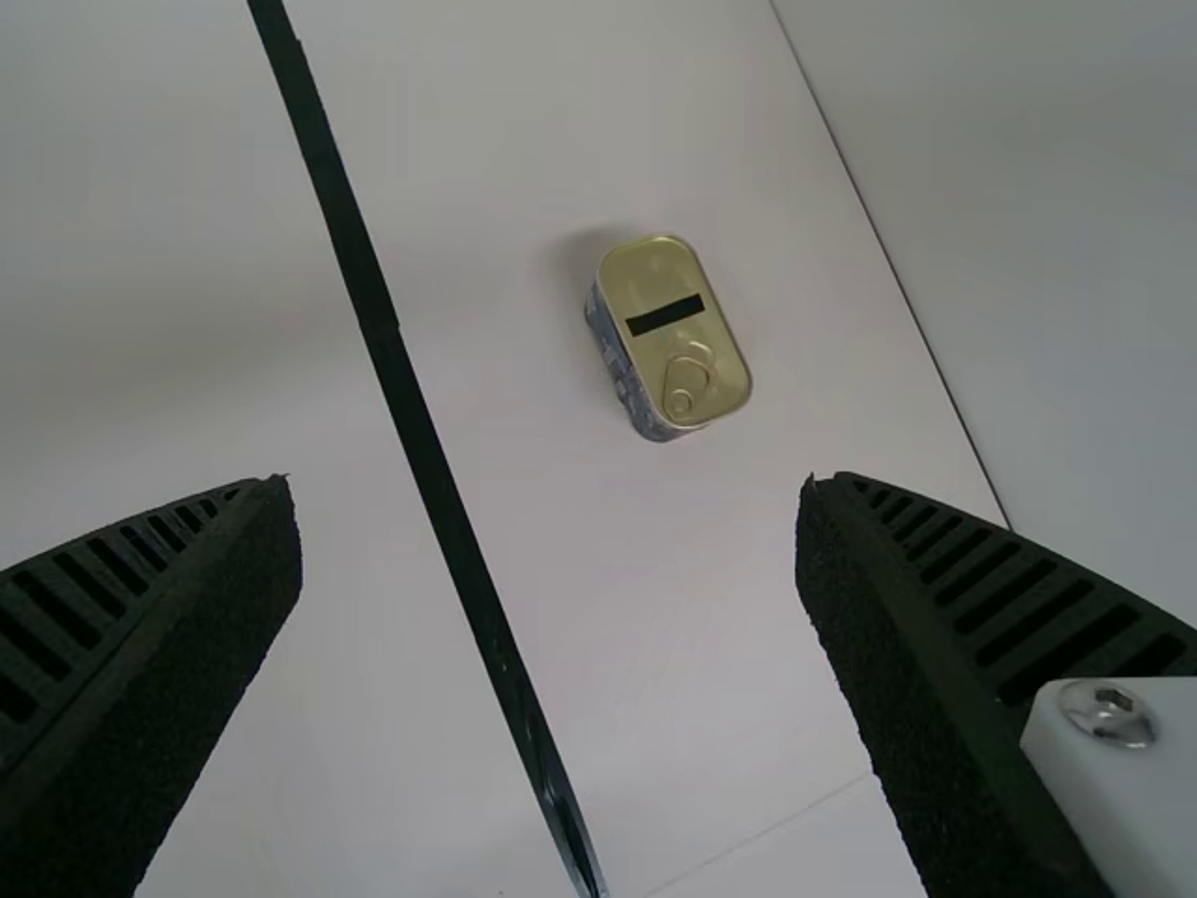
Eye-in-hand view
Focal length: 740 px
Query: What is the maximum extent of the tin?
(A) 22 mm
(B) 102 mm
(C) 48 mm
Result: (B) 102 mm
Query: Quick one: depth of the tin?
(A) 96 mm
(B) 189 mm
(C) 371 mm
Result: (C) 371 mm
Query: How wide does the hand have to open to take the tin?
(A) 38 mm
(B) 22 mm
(C) 66 mm
(D) 13 mm
Result: (C) 66 mm
